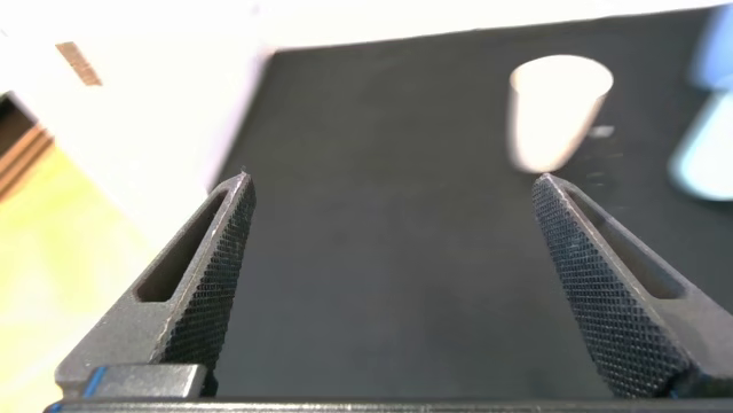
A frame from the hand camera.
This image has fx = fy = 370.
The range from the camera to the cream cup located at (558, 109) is 33.8 centimetres.
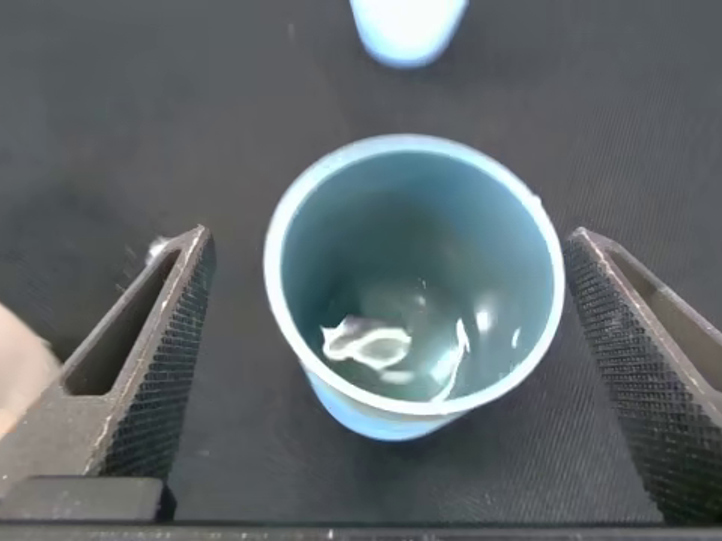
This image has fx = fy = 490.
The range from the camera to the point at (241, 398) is 19.7 centimetres.
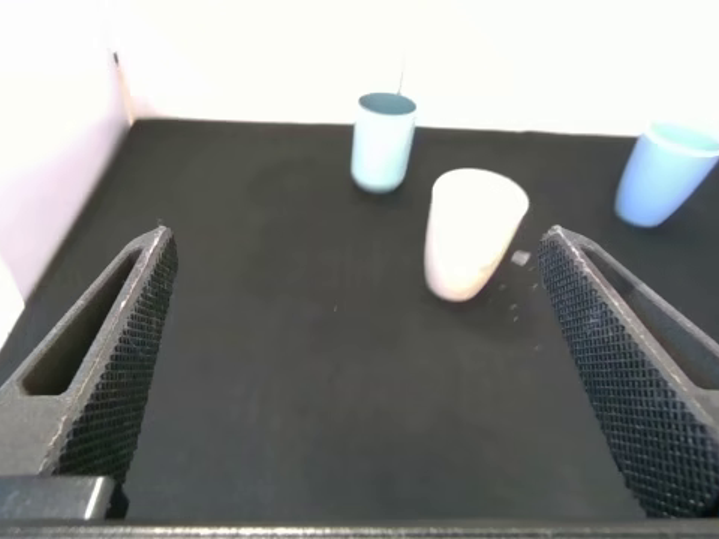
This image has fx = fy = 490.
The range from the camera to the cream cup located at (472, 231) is 40.4 centimetres.
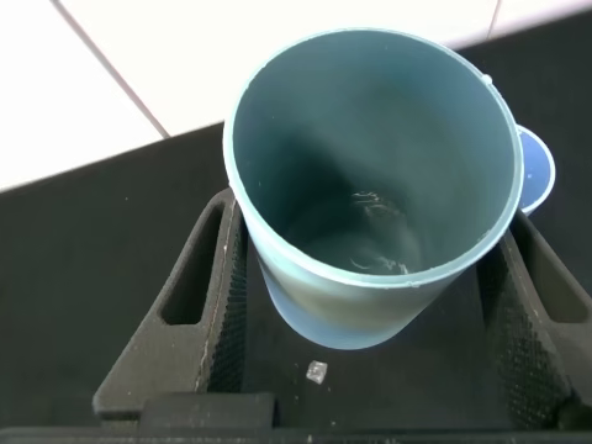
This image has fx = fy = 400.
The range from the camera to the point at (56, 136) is 43.5 centimetres.
